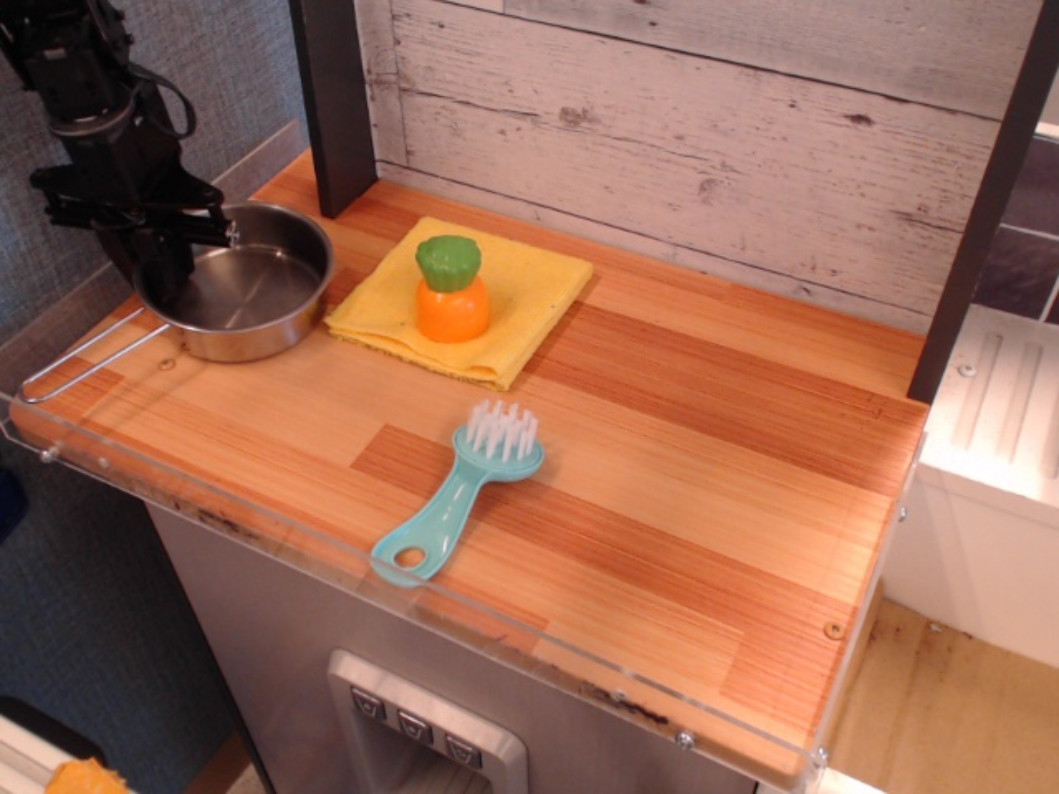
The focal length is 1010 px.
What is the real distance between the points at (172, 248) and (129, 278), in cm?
3.7
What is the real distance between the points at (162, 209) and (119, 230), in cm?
2.7
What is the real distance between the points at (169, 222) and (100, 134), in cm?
6.1
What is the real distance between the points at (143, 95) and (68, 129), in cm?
4.2
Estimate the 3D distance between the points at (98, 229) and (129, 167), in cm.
4.6
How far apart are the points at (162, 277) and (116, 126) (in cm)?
8.9
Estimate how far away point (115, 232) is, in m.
0.50
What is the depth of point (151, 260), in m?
0.51
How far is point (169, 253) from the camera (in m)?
0.50
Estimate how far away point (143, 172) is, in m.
0.48
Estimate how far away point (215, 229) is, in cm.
49.4
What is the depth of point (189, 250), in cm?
53.1
